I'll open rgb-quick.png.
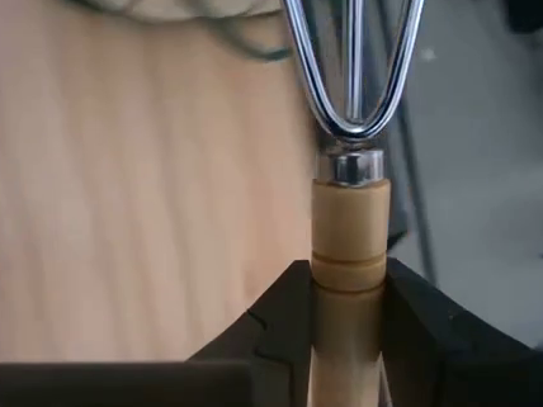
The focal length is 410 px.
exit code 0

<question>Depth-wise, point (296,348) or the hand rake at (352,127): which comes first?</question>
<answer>point (296,348)</answer>
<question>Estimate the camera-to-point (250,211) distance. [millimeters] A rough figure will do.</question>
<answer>326 mm</answer>
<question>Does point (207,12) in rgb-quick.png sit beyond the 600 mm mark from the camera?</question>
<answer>no</answer>
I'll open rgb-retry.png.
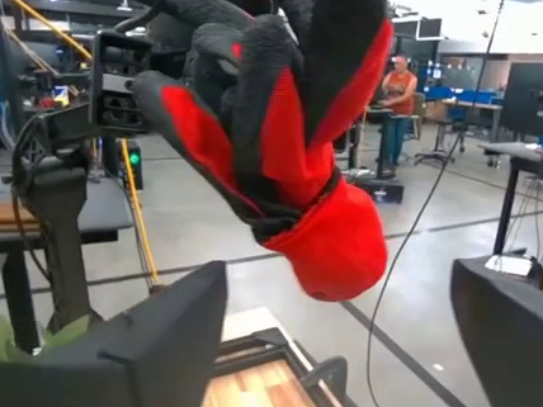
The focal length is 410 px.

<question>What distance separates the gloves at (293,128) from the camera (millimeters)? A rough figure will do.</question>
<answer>160 mm</answer>
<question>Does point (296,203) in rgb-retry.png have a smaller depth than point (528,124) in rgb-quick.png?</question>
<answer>yes</answer>
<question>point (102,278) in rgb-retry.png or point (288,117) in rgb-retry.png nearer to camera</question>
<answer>point (288,117) in rgb-retry.png</answer>
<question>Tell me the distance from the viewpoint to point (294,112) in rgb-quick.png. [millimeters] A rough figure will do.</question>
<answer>353 mm</answer>
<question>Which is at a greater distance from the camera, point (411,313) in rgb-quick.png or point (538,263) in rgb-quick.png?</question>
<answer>point (538,263) in rgb-quick.png</answer>
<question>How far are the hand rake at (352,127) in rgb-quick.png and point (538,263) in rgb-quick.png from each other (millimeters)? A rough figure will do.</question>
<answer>2353 mm</answer>
